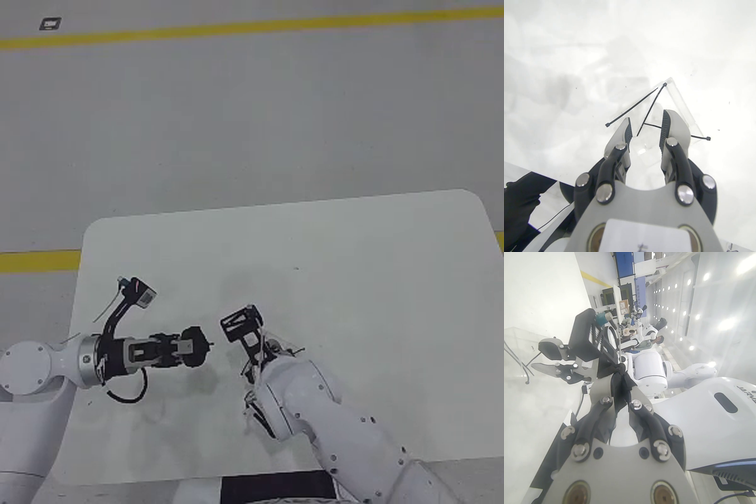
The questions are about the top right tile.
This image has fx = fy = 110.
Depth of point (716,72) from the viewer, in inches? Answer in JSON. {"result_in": 5.4}
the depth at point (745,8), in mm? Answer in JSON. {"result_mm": 106}
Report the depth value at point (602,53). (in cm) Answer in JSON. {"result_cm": 15.8}
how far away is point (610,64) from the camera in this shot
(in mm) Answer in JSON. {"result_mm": 161}
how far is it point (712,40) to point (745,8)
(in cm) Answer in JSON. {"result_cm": 5.5}
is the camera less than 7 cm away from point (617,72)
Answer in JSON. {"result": false}
